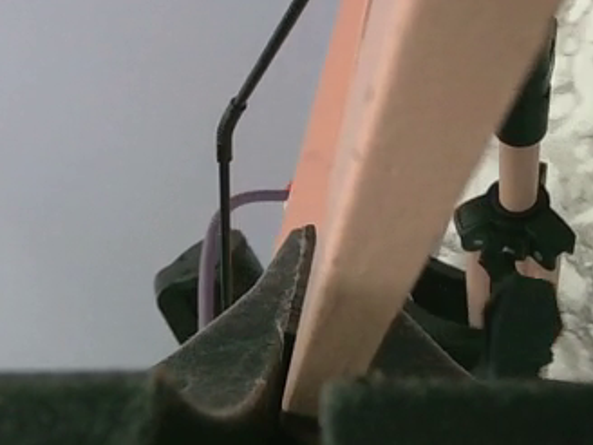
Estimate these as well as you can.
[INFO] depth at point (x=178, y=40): 30.7 inches
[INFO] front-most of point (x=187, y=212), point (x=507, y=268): point (x=507, y=268)
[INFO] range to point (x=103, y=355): 31.8 inches
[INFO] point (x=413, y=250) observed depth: 2.7 inches
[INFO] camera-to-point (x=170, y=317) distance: 17.9 inches
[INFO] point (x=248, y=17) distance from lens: 31.3 inches
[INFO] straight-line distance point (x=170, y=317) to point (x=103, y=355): 15.1 inches
